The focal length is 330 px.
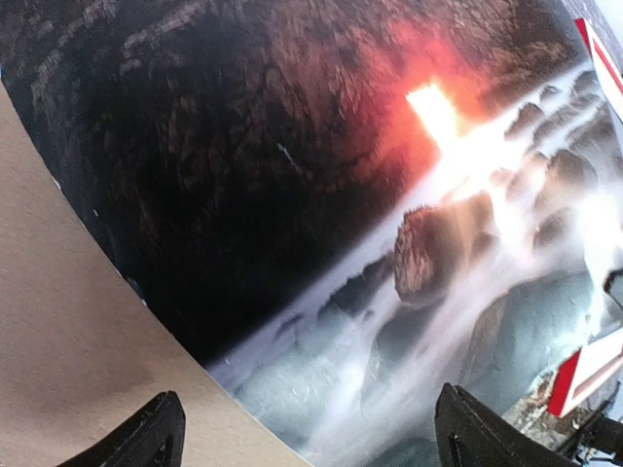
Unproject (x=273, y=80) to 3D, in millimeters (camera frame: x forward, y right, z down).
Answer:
(112, -11, -56)

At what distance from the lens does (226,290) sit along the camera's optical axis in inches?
4.44

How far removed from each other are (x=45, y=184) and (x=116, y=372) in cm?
7.0

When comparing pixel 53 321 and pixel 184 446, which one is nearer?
pixel 53 321

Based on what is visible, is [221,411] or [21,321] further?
[221,411]

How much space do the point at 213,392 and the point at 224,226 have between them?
0.064m

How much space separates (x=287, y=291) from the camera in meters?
0.123

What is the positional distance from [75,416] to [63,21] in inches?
5.79

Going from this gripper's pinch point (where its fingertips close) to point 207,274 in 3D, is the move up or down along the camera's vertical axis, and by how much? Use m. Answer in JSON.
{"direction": "up", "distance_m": 0.040}

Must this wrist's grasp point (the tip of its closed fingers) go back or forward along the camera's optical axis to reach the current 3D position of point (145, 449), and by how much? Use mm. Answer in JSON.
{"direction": "back", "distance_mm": 26}

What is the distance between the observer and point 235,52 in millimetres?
105

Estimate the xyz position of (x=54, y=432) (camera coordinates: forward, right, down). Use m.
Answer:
(0.090, -0.098, 0.078)

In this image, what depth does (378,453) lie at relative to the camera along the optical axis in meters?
0.146

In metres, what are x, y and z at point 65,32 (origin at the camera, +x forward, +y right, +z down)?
(0.081, -0.083, -0.071)

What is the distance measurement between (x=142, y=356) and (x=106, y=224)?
1.91 inches

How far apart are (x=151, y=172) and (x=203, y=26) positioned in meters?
0.055

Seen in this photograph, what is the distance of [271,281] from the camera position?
11.9cm

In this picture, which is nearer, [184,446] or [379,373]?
[184,446]

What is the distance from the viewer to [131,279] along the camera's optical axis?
0.101 meters

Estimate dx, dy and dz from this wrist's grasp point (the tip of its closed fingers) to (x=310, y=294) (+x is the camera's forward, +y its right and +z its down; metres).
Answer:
(0.034, 0.000, -0.031)

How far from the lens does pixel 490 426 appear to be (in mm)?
63

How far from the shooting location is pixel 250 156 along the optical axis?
0.111 meters

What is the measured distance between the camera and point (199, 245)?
0.352ft

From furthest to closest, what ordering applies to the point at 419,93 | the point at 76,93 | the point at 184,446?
the point at 419,93
the point at 184,446
the point at 76,93

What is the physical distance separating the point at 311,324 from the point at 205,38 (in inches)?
4.51

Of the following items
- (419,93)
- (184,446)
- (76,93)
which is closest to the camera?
(76,93)

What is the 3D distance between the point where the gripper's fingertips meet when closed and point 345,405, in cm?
5.5
